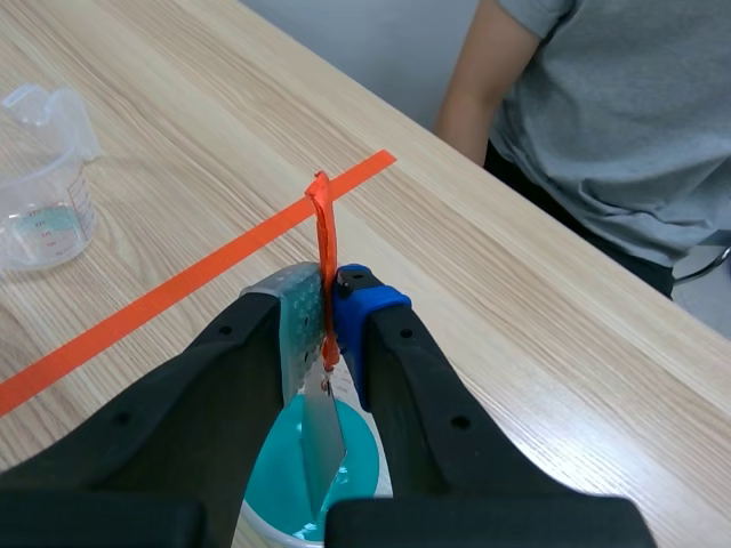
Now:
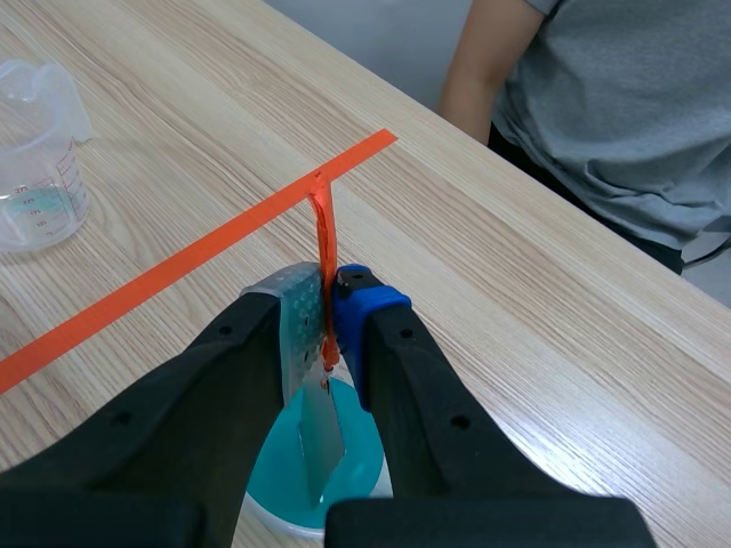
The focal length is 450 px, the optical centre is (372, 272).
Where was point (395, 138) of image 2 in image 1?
[394, 159]
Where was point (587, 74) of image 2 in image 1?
[582, 96]
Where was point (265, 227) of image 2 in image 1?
[267, 247]
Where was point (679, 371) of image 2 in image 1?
[665, 392]
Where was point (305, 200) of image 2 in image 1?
[306, 218]
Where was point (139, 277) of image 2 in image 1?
[145, 296]
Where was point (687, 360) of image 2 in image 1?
[673, 381]
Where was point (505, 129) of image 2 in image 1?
[502, 147]
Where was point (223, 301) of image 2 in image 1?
hidden
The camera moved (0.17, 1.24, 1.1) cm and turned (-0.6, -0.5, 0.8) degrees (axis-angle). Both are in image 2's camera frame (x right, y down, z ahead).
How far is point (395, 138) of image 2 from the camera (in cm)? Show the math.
Match in image 1: (394, 159)
Lens distortion: small
Corrected for the turn = (394, 159) rotated by (0.6, 0.5, -0.8) degrees = (396, 154)
Disparity in y = 154 - 138 = 16 px
Pixels from centre = 154 - 272 = -118 px
Depth = (focal length * move down - pixels from centre * move ahead) / disparity = (450 * 1.24 - (-118) * 1.1) / 16 = (558 - (-129.8)) / 16 = 687.8 / 16 = 43.0 cm
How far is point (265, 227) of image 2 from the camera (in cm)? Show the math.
Match in image 1: (267, 247)
Lens distortion: small
Corrected for the turn = (267, 247) rotated by (0.6, 0.5, -0.8) degrees = (271, 244)
Disparity in y = 244 - 227 = 17 px
Pixels from centre = 244 - 272 = -28 px
Depth = (focal length * move down - pixels from centre * move ahead) / disparity = (450 * 1.24 - (-28) * 1.1) / 17 = (558 - (-30.8)) / 17 = 588.8 / 17 = 34.6 cm
